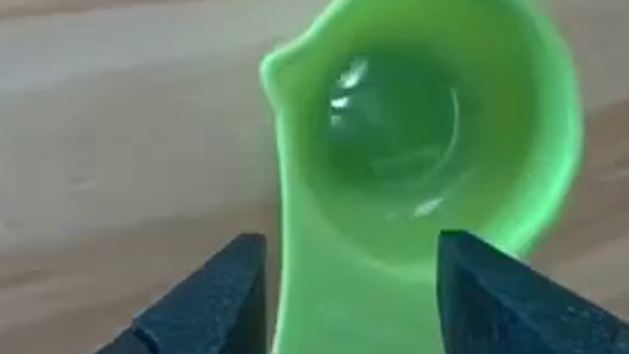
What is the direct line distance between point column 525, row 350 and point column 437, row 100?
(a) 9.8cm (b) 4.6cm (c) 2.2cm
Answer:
(a) 9.8cm
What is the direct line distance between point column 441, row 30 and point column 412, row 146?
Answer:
2.7cm
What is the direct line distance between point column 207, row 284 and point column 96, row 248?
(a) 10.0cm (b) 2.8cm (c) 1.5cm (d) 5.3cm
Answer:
(a) 10.0cm
